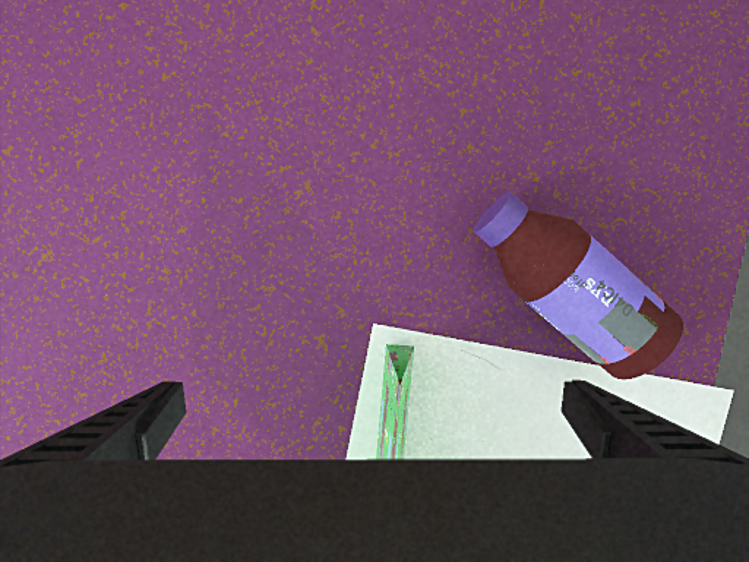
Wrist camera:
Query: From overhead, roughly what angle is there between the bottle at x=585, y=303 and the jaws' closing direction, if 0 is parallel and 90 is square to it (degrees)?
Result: 40
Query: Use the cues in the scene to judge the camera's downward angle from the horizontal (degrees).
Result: 83
